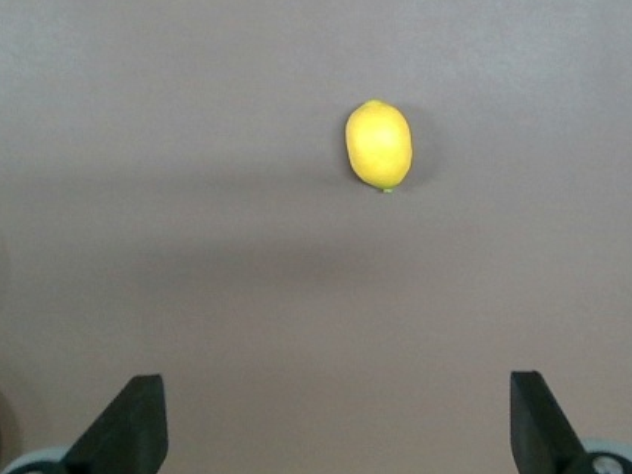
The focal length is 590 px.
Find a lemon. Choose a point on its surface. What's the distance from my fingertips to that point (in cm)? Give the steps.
Where the fingertips would meet: at (339, 380), depth ≈ 16.4 cm
Lemon: at (376, 134), depth ≈ 55.2 cm
Forward = object depth − fingertip depth = 55.2 − 16.4 = 38.8 cm
Right of the fingertips ≈ 0.9 cm
Down from the fingertips ≈ -9.1 cm
Straight-line distance = √(forward² + right² + down²) = √(38.8² + 0.9² + (-9.1)²) = 39.9 cm
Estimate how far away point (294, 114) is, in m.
0.605
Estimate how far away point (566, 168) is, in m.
0.598
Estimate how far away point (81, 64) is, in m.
0.609
